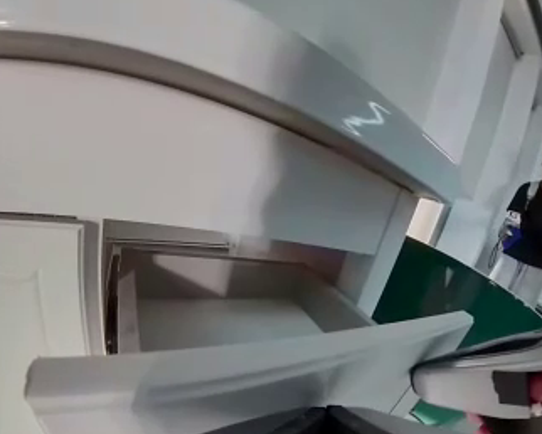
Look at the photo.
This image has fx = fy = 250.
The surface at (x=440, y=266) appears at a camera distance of 372 mm.
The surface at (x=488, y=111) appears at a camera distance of 1449 mm.
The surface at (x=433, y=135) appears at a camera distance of 1117 mm.
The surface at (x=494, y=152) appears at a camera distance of 1538 mm.
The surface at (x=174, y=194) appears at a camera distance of 179 mm.
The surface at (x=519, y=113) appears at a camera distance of 1434 mm.
